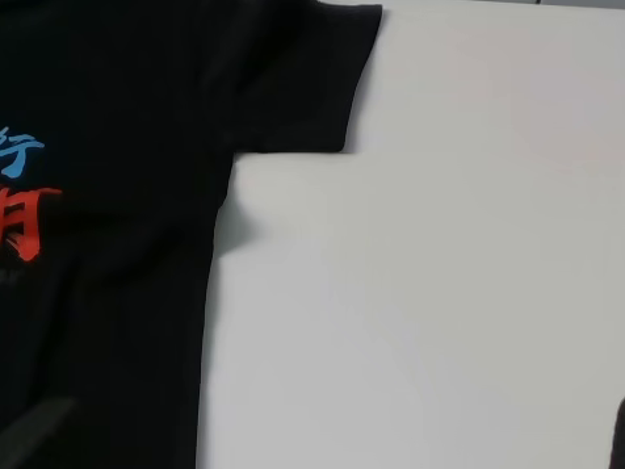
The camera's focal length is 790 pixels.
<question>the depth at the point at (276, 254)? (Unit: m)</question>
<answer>0.468 m</answer>
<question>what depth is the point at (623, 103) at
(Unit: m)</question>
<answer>0.570 m</answer>
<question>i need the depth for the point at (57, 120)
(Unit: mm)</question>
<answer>544 mm</answer>
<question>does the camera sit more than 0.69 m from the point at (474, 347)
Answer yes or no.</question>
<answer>no</answer>
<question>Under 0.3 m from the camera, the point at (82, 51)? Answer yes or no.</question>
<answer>no</answer>
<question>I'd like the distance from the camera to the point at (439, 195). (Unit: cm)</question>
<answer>50.4 cm</answer>
